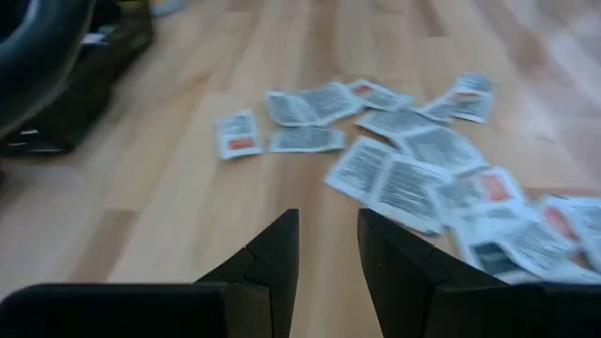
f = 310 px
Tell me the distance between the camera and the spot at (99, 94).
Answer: 29.3 cm
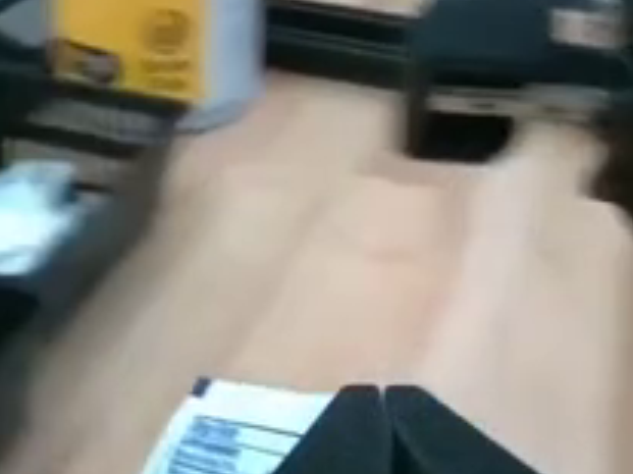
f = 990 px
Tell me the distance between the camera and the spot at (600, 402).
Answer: 36.8 cm
